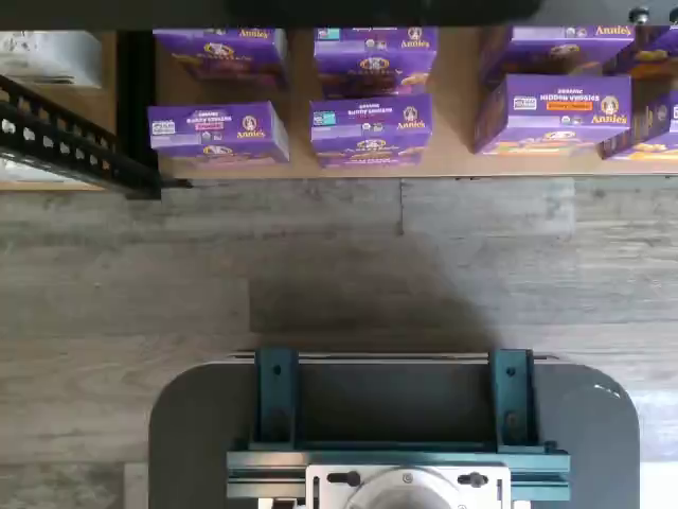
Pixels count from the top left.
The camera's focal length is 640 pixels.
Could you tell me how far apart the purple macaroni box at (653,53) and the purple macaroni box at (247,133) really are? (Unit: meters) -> 0.520
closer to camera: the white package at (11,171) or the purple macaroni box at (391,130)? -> purple macaroni box
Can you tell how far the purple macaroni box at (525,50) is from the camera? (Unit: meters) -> 0.778
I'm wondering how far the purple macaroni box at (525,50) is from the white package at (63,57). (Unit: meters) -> 0.571
